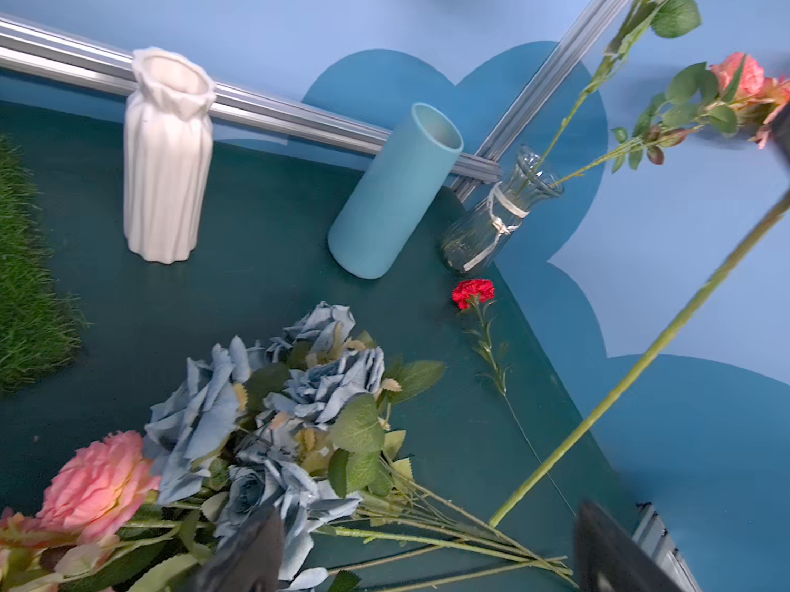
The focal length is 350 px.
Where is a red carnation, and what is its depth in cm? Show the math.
Location: (478, 287)
Endpoints: (453, 300), (492, 283)
Apparent size = √((492 - 453)² + (300 - 283)²) = 43 px
Physical size ≈ 6.8 cm
Depth = focal length · physical size / apparent size = 350 · 6.8 / 43 = 55.3 cm
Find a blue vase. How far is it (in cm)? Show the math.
Location: (401, 181)
Endpoints: (346, 269), (443, 115)
Apparent size = √((443 - 346)² + (269 - 115)²) = 182 px
Physical size ≈ 21.6 cm
Depth = focal length · physical size / apparent size = 350 · 21.6 / 182 = 41.5 cm
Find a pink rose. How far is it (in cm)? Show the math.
Location: (99, 489)
Endpoints: (69, 461), (130, 518)
Apparent size = √((130 - 69)² + (518 - 461)²) = 83 px
Physical size ≈ 5.1 cm
Depth = focal length · physical size / apparent size = 350 · 5.1 / 83 = 21.5 cm
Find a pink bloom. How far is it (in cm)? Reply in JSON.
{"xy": [752, 76], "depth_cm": 43.9}
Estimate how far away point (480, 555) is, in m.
0.396
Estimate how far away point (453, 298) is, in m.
0.586
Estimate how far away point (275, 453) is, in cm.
24.2
